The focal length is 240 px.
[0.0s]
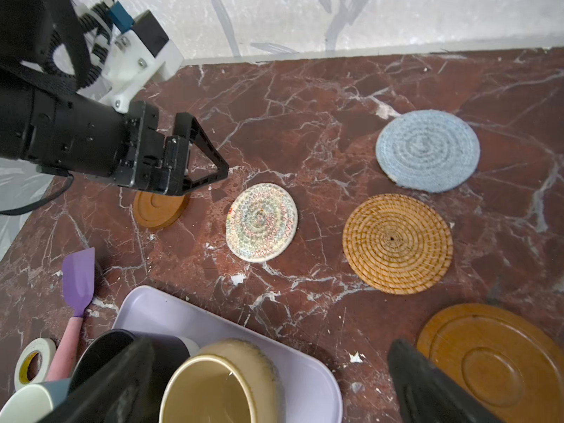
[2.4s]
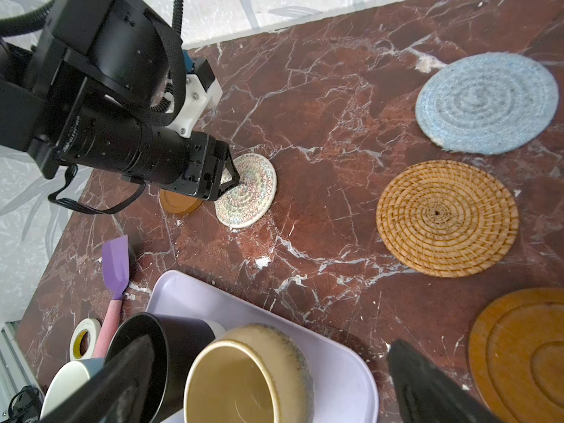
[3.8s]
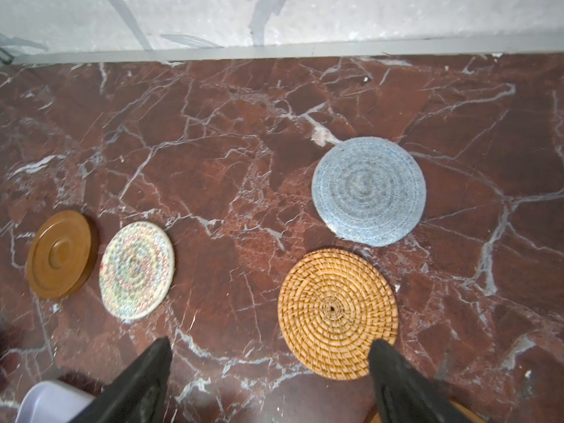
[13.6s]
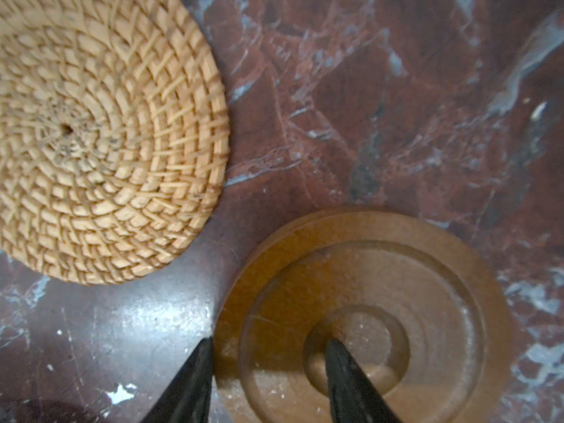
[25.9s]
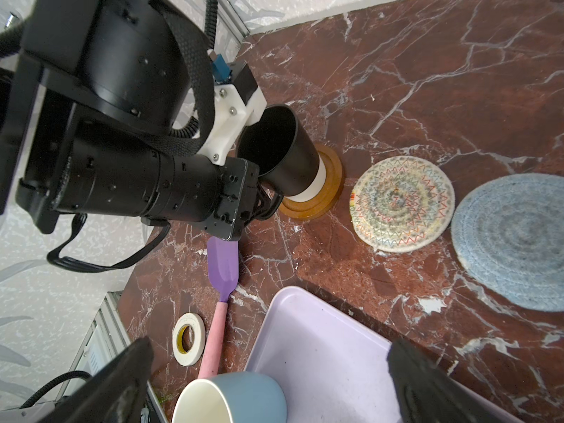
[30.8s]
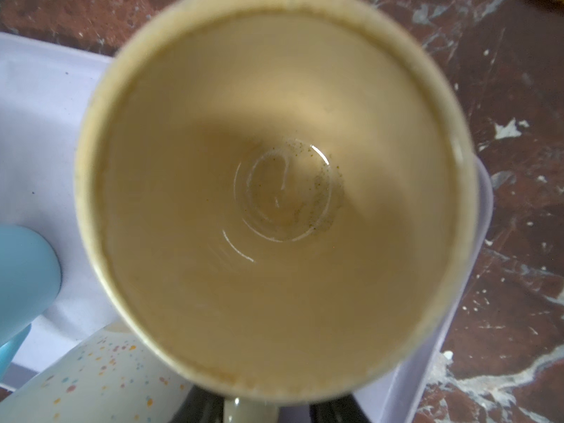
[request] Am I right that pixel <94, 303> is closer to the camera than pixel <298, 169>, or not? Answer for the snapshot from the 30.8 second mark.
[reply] Nope
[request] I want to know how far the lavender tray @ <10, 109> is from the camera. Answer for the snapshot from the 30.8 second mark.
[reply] 142 millimeters
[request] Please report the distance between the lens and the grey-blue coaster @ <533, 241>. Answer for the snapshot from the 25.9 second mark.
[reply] 214 millimeters
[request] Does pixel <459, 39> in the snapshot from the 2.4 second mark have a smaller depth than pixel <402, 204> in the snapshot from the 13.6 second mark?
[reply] Nope
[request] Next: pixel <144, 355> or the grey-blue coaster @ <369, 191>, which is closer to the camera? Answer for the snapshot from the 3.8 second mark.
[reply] Pixel <144, 355>
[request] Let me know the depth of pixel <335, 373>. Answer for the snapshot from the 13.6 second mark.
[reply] 81 millimeters
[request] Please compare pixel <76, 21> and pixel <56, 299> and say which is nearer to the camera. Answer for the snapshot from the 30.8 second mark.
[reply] Pixel <76, 21>
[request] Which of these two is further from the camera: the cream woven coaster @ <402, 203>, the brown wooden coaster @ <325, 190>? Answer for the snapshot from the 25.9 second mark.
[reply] The brown wooden coaster
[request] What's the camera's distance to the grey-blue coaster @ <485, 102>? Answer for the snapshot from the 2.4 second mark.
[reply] 248 millimeters
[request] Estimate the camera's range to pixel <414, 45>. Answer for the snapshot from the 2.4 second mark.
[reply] 306 millimeters
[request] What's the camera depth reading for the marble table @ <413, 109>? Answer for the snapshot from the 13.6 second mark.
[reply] 85 millimeters
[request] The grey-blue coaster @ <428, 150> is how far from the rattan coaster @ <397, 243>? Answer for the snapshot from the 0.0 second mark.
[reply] 116 millimeters
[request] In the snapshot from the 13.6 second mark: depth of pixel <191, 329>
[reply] 98 millimeters
